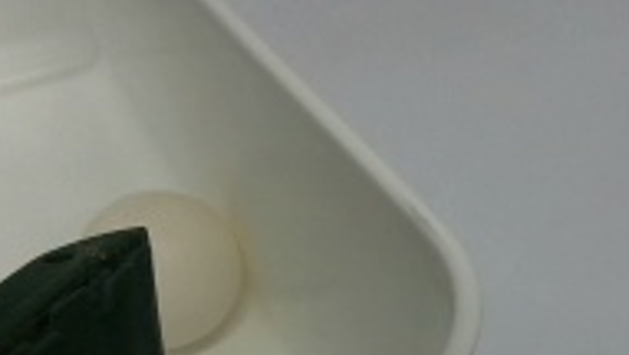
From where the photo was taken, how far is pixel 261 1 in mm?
347

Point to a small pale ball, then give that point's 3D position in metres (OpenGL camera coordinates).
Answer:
(179,264), at (-0.033, -0.022, -0.188)

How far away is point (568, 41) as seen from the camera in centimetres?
30.7

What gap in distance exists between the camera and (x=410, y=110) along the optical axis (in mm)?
275

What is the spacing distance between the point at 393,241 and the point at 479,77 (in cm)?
20.1

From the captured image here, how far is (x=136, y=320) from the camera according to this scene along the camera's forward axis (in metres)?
0.085

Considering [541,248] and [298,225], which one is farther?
[541,248]

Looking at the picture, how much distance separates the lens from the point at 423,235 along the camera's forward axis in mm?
92

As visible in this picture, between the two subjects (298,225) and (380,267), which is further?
(298,225)

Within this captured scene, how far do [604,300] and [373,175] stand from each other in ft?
0.418

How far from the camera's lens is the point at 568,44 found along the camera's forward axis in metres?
0.304

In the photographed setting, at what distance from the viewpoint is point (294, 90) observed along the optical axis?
119 millimetres

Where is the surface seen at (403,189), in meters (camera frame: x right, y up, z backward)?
(0.012, -0.002, -0.098)

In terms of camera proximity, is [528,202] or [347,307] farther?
[528,202]

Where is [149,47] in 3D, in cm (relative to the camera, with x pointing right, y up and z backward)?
(-4.5, 3.7, -22.1)

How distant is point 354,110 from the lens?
0.910 feet

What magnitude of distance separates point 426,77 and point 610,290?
12.5 centimetres

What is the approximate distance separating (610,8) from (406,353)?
270 millimetres
